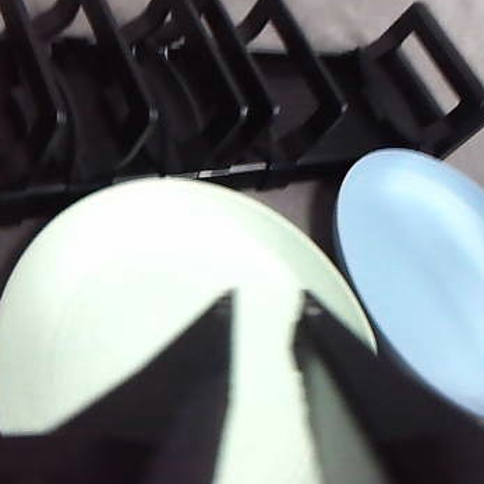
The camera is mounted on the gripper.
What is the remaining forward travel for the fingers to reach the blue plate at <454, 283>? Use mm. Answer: The blue plate at <454, 283>: 290 mm.
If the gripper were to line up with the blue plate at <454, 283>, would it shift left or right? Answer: Going by the photo, right.
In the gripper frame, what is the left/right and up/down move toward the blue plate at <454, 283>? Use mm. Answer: It's 135 mm right and 157 mm down in the gripper's frame.
